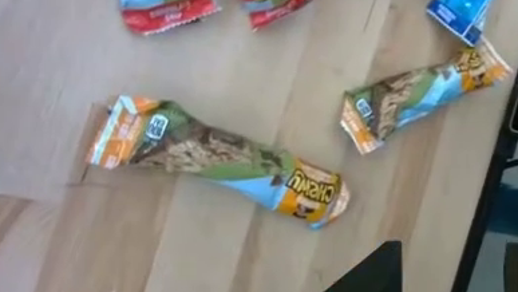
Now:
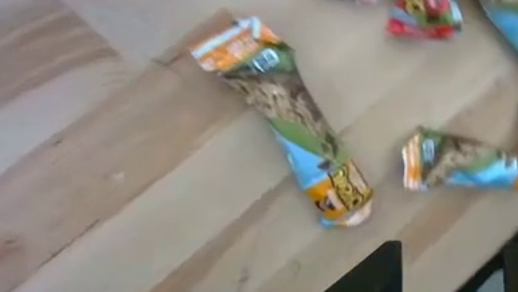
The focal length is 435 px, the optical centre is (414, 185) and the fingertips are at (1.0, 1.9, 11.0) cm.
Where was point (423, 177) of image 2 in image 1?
[375, 135]
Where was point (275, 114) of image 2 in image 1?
[199, 167]
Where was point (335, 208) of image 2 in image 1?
[313, 209]
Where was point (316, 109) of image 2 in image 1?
[235, 137]
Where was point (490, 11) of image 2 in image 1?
out of view
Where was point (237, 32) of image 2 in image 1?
[116, 119]
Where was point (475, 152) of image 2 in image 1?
[409, 83]
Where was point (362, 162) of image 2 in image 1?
[312, 156]
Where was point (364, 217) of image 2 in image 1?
[347, 200]
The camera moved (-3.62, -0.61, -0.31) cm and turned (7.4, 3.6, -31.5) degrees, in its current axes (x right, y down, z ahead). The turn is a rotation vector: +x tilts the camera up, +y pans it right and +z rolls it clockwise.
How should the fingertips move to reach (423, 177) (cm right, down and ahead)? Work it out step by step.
Same point in image 1: (375, 135)
Lens distortion: small
With the camera's turn undone = (375, 135) rotated by (-7.4, -3.6, 31.5) degrees = (366, 168)
Parallax in x = 366 - 423 = -57 px
Pixels from centre = 366 - 414 = -48 px
Depth = (focal length * move right - pixels from centre * move ahead) / parallax = (435 * (-3.62) - (-48) * (-0.31)) / (-57) = (-1574.7 - 14.88) / (-57) = -1589.58 / (-57) = 27.9 cm
Right of the camera = (x - centre x) * depth / focal length = (423 - 414) * 27.9 / 435 = 0.6 cm
Down from the camera = (y - centre y) * depth / focal length = (177 - 185) * 27.9 / 435 = -0.5 cm
Offset = (right, down, depth) - fingertips = (0.6, -0.5, 27.9) - (1.0, 1.9, 11.0) = (-0.4, -2.4, 16.9) cm
If I closed now, would that point be between the fingertips? no
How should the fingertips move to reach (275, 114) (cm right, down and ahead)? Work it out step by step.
Same point in image 1: (199, 167)
Lens distortion: small
With the camera's turn undone = (199, 167) rotated by (-7.4, -3.6, 31.5) degrees = (196, 102)
Parallax in x = 196 - 275 = -79 px
Pixels from centre = 196 - 414 = -218 px
Depth = (focal length * move right - pixels from centre * move ahead) / parallax = (435 * (-3.62) - (-218) * (-0.31)) / (-79) = (-1574.7 - 67.58) / (-79) = -1642.28 / (-79) = 20.8 cm
Right of the camera = (x - centre x) * depth / focal length = (275 - 414) * 20.8 / 435 = -6.6 cm
Down from the camera = (y - centre y) * depth / focal length = (114 - 185) * 20.8 / 435 = -3.4 cm
Offset = (right, down, depth) - fingertips = (-6.6, -3.4, 20.8) - (1.0, 1.9, 11.0) = (-7.6, -5.3, 9.8) cm
If I closed now, would that point be between the fingertips? no
